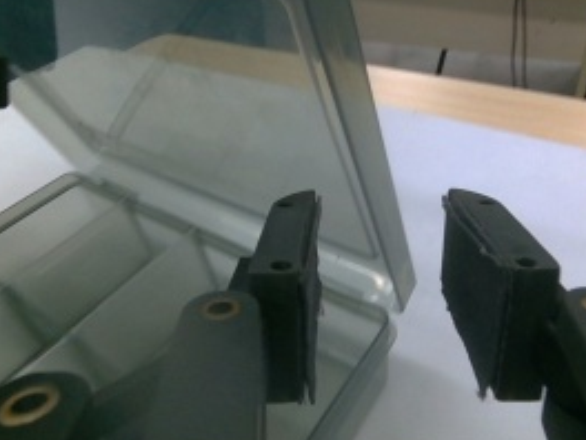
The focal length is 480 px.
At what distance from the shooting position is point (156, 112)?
0.19m

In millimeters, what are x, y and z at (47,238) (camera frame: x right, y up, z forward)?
(-126, -9, 262)

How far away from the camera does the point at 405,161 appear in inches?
11.73

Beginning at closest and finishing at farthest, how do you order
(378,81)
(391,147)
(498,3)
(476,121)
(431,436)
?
1. (431,436)
2. (391,147)
3. (476,121)
4. (378,81)
5. (498,3)

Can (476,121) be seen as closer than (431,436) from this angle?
No

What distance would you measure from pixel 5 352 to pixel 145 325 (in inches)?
2.62

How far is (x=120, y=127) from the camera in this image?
22.7 cm

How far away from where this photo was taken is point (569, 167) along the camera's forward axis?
271 millimetres

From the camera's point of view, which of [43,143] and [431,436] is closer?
[431,436]

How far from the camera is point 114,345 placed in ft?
0.61

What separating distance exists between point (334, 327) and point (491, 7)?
1.35 m

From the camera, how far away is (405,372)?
0.19 meters

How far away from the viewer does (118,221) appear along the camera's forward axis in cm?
23.9

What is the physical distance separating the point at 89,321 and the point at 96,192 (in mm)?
95

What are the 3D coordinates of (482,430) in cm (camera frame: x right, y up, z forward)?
(6.9, -7.6, 17.0)

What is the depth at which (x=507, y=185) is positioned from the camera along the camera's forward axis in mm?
266

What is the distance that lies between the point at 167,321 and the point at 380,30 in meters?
1.46

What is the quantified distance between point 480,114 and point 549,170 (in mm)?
111

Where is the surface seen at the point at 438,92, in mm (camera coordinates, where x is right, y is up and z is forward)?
(126, 110, 402)

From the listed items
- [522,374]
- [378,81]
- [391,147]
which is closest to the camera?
[522,374]

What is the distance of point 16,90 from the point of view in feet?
0.81

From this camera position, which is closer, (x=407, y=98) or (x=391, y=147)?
(x=391, y=147)

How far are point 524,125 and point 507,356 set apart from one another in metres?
0.32
